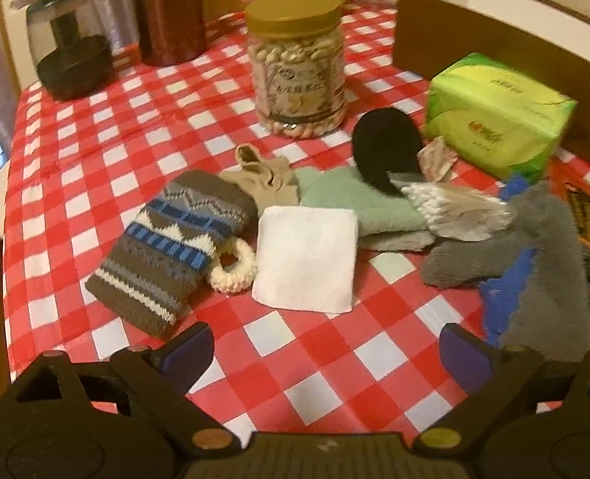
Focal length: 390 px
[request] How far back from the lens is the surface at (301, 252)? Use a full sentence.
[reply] The estimated depth of the surface at (301, 252) from the camera is 10.9 inches.
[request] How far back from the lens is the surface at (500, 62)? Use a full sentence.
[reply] The estimated depth of the surface at (500, 62) from the camera is 14.8 inches.
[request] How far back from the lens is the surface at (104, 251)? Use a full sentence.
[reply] The estimated depth of the surface at (104, 251) from the camera is 12.5 inches.
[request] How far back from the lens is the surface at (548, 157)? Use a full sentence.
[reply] The estimated depth of the surface at (548, 157) from the camera is 11.3 inches.
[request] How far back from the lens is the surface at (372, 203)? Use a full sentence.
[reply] The estimated depth of the surface at (372, 203) from the camera is 11.4 inches.
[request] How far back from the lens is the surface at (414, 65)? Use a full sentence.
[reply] The estimated depth of the surface at (414, 65) from the camera is 18.6 inches.
